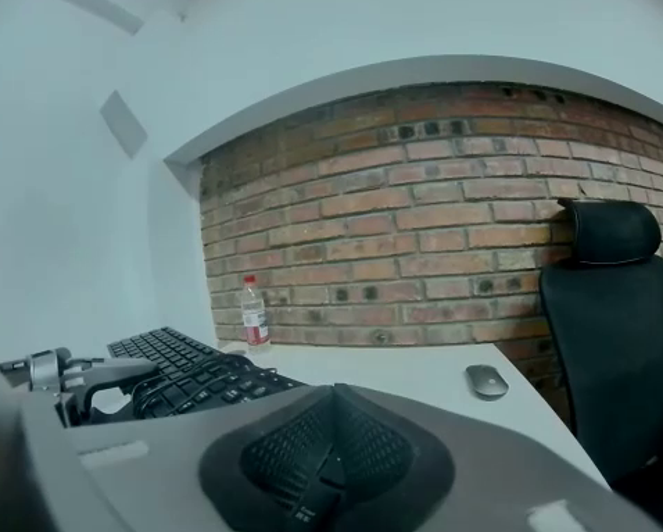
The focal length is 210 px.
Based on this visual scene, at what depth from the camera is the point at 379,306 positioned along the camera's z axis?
54.2 centimetres

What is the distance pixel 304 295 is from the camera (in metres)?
0.608

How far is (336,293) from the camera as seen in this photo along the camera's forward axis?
1.896ft

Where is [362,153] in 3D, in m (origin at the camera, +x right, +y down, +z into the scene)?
(0.085, -0.313, 0.550)

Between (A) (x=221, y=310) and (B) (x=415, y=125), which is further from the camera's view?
(A) (x=221, y=310)

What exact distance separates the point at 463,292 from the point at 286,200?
0.559 metres

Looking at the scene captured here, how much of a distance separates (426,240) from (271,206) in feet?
1.523

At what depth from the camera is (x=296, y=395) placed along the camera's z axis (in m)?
0.087

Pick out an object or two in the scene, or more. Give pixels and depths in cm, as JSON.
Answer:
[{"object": "keyboard", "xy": [192, 360], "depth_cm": 23.0}]

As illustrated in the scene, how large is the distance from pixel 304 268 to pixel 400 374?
0.378 m

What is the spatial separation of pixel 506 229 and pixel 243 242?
2.542ft

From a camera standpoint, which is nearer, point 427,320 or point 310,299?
point 427,320

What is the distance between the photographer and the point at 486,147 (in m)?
0.452

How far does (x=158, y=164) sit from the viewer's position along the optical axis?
589mm

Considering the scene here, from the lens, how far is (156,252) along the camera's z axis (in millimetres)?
578

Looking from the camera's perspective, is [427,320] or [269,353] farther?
[269,353]

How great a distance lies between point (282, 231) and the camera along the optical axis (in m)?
0.627

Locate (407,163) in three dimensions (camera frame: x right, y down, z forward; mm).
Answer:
(198, -275, 516)
